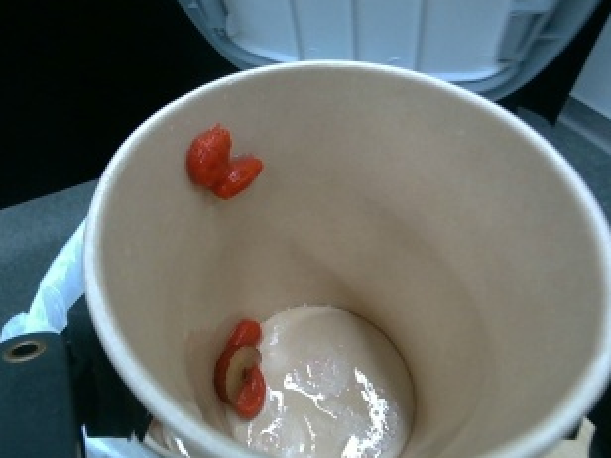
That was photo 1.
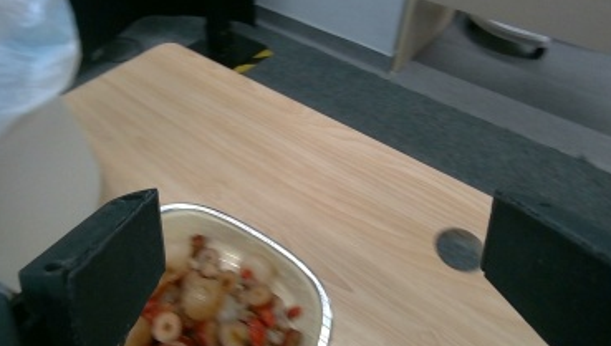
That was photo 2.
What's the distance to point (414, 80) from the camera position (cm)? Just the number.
157.6
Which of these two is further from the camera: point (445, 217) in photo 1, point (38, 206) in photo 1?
point (38, 206) in photo 1
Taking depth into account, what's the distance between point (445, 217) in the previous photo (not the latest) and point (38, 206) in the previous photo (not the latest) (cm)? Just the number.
178.6
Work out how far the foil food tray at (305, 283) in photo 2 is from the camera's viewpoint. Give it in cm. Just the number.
20.4
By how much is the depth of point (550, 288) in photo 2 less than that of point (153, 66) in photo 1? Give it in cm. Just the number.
92.5
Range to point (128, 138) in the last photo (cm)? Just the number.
45.7
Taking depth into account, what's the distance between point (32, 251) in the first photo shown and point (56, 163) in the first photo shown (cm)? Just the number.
50.8
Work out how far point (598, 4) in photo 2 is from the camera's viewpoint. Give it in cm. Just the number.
107.2
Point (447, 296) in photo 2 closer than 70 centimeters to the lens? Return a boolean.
true
